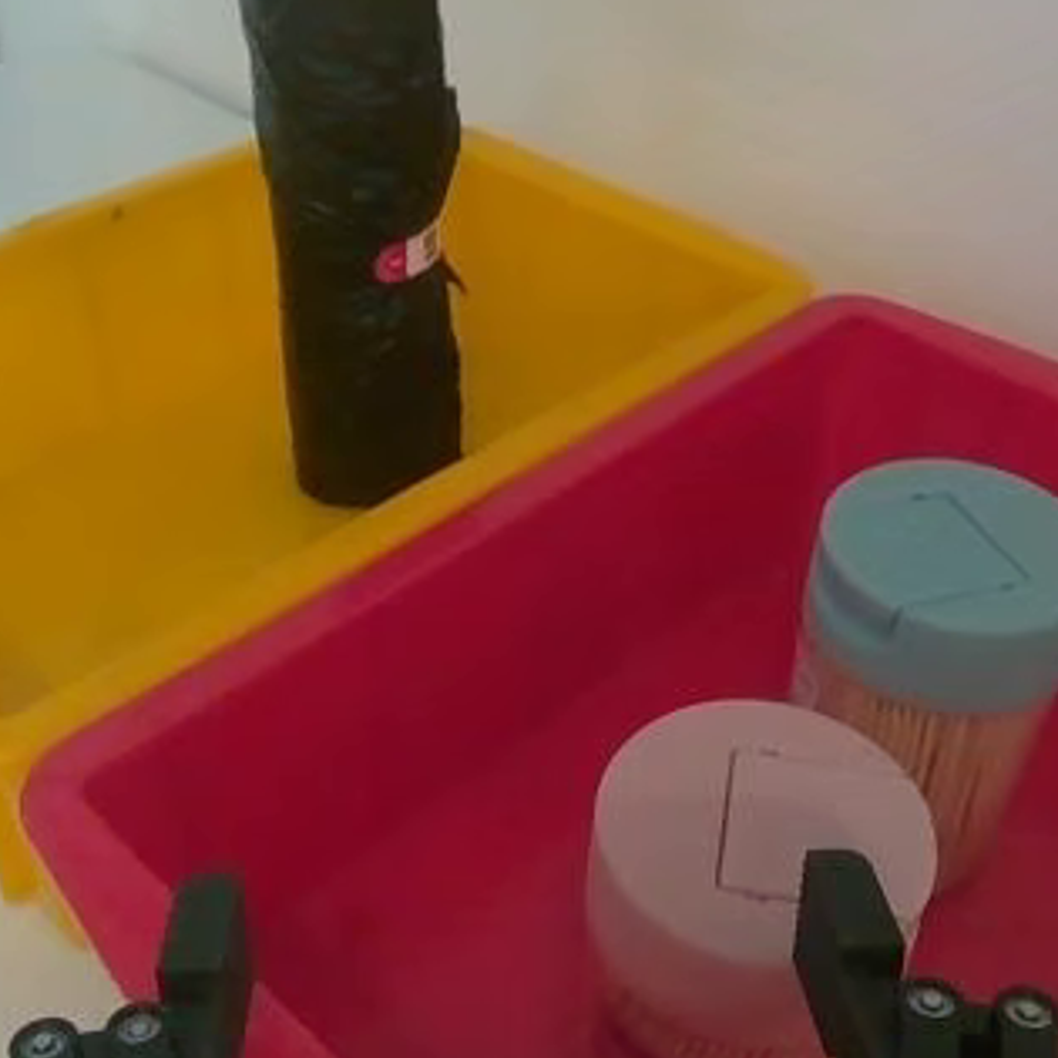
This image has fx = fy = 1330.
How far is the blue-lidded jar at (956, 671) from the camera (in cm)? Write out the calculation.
Actual size ≈ 4.4 cm
Endpoints: (806, 600), (1043, 713)
Size in the image = √((1043 − 806)² + (713 − 600)²) = 263 px
Depth = focal length × actual size / size in the image = 1330 × 4.4 / 263 = 22.3 cm
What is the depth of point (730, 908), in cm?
17.7
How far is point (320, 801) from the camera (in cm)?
26.2
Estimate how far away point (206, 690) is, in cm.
23.2
